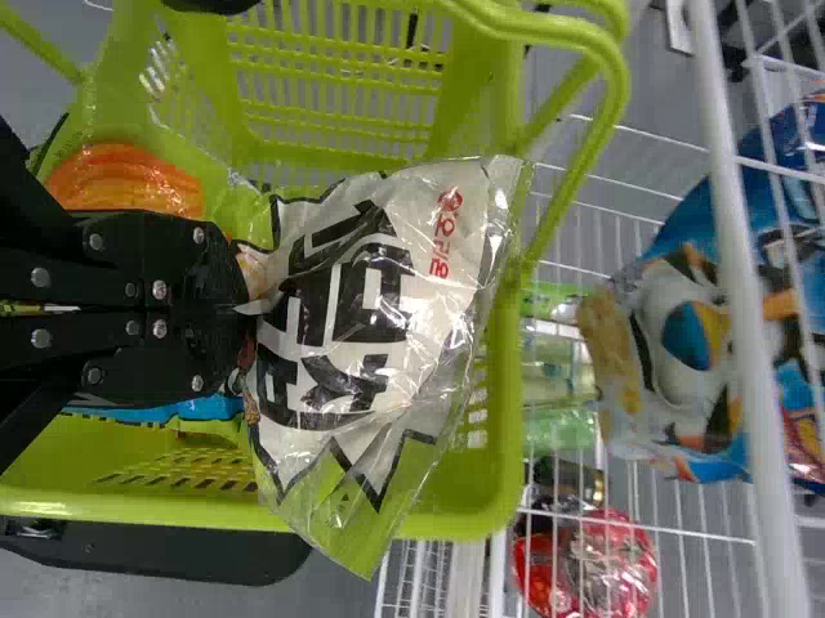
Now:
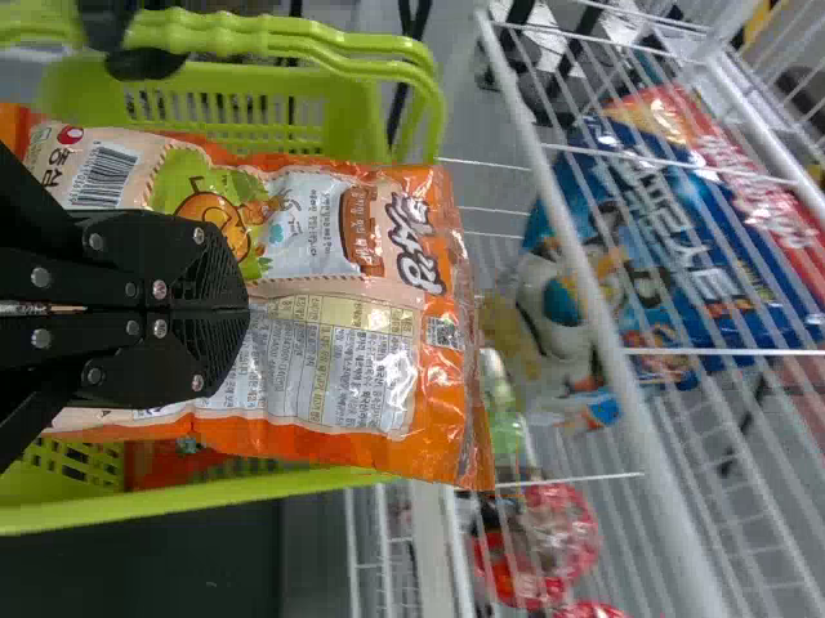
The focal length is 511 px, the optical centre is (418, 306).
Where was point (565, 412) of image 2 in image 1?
[657, 453]
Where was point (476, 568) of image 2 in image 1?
[513, 567]
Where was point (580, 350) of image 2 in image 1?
[699, 402]
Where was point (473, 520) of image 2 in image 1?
[522, 519]
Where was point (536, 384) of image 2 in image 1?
[632, 418]
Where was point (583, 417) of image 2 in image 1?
[677, 467]
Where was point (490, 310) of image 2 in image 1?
[593, 312]
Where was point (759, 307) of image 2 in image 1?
out of view
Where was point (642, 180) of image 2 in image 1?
out of view
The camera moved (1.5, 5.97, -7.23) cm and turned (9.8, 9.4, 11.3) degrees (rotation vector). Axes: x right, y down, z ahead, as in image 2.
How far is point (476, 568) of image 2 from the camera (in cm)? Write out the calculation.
In image 1: (513, 567)
Lens distortion: small
Corrected for the turn = (513, 567) rotated by (-9.8, -9.4, -11.3) degrees = (496, 661)
Disparity in y = 661 - 568 = 93 px
Pixels from centre = 661 - 306 = 355 px
Depth = (focal length × move down - pixels from centre × move ahead) / disparity = (511 × 5.97 - 355 × (-7.23)) / 93 = (3050.67 - (-2566.65)) / 93 = 5617.32 / 93 = 60.4 cm
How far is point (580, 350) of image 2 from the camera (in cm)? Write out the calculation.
In image 1: (699, 402)
Lens distortion: small
Corrected for the turn = (699, 402) rotated by (-9.8, -9.4, -11.3) degrees = (627, 437)
Disparity in y = 437 - 350 = 87 px
Pixels from centre = 437 - 306 = 131 px
Depth = (focal length × move down - pixels from centre × move ahead) / disparity = (511 × 5.97 - 131 × (-7.23)) / 87 = (3050.67 - (-947.13)) / 87 = 3997.8 / 87 = 46.0 cm
